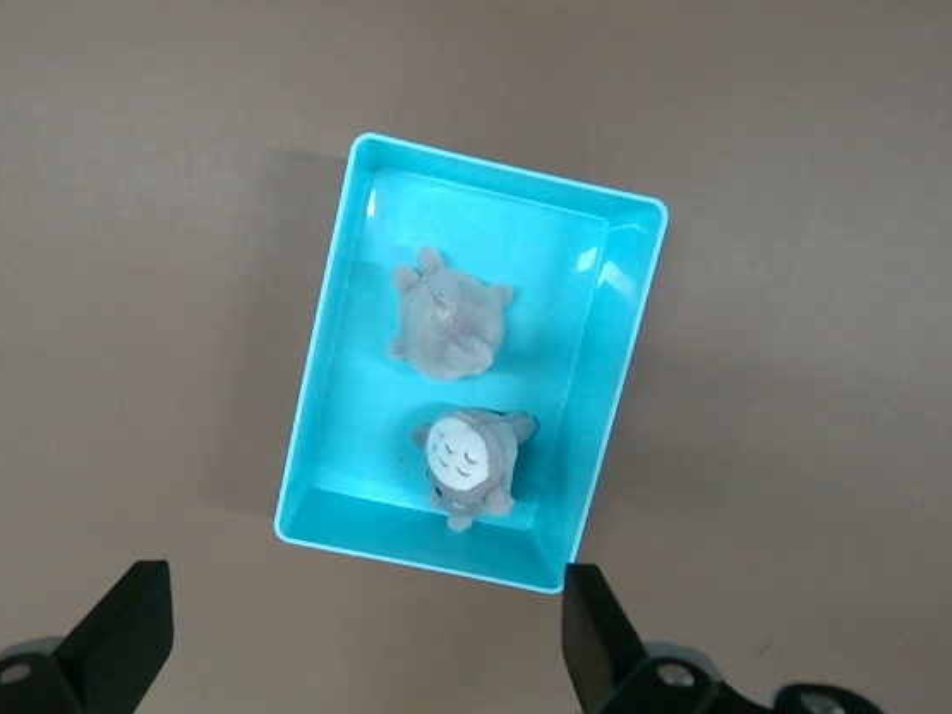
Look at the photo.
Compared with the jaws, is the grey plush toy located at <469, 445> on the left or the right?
right
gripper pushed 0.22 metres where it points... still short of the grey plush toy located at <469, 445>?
yep
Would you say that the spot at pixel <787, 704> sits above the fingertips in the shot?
nope
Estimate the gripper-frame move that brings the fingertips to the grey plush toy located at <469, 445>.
right by 0.060 metres, then down by 0.050 metres, then forward by 0.385 metres
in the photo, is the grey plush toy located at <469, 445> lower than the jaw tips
nope
